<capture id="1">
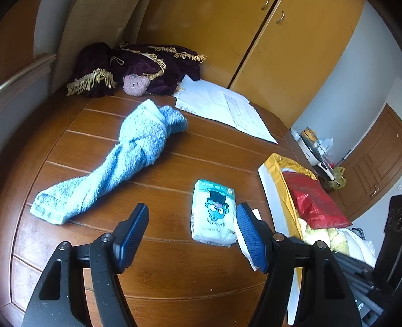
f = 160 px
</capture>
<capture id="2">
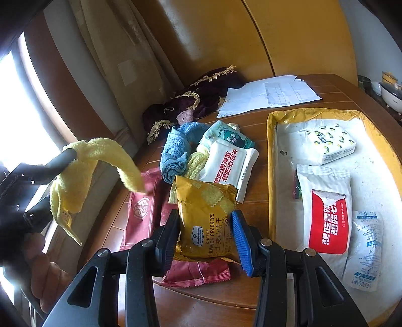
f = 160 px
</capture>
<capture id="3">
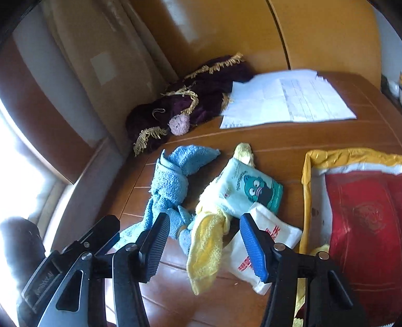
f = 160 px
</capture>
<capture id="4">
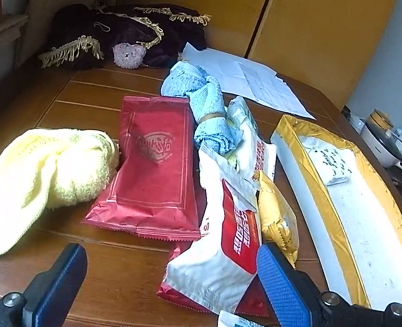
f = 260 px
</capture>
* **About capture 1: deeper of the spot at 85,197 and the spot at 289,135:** the spot at 289,135
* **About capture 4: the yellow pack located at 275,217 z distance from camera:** 20.7 cm
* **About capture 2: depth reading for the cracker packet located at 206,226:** 10.5 cm
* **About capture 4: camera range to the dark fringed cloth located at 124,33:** 43.7 cm
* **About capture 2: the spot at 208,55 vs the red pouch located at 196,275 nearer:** the red pouch located at 196,275
